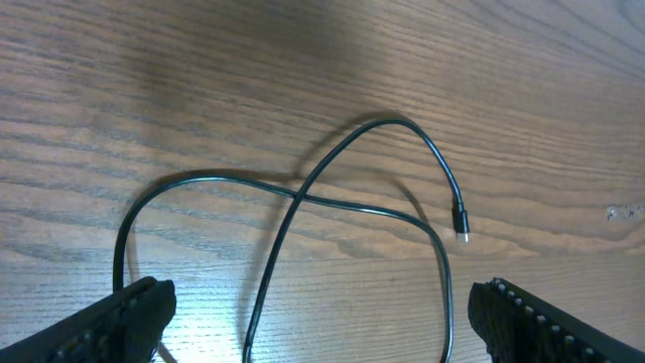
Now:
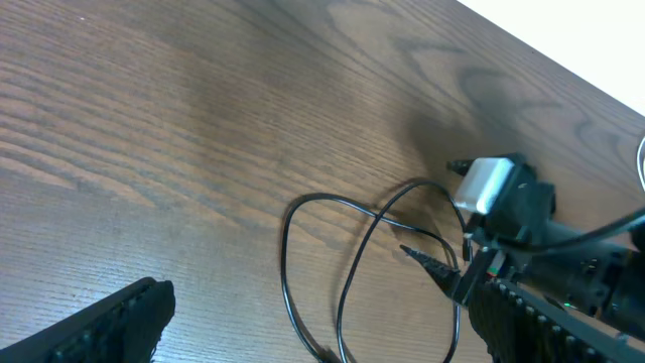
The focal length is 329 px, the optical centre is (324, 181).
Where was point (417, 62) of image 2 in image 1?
out of view
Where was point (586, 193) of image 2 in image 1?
[630, 98]
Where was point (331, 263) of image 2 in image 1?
[231, 283]
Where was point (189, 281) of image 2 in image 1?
out of view
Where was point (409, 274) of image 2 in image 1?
[370, 270]
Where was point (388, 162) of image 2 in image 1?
[312, 98]
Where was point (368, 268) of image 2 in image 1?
[299, 276]
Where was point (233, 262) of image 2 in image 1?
[36, 323]
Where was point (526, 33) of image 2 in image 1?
out of view
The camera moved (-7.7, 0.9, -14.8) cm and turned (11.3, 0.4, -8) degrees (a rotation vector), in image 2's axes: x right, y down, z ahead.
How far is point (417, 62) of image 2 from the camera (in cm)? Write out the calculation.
In image 1: out of view, so can't triangulate
Depth ~ 39.8 cm
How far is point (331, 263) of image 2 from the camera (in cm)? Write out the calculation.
In image 1: (231, 283)
Lens distortion: small
Without the rotation = (231, 283) rotated by (-11.3, -0.4, 8) degrees = (202, 344)
Shift in x = 202 - 331 = -129 px
Pixels from centre = 202 - 324 = -122 px
Depth = (focal length * move right - pixels from centre * move ahead) / shift = (329 * (-7.7) - (-122) * (-14.8)) / (-129) = (-2533.3 - 1805.6) / (-129) = -4338.9 / (-129) = 33.6 cm
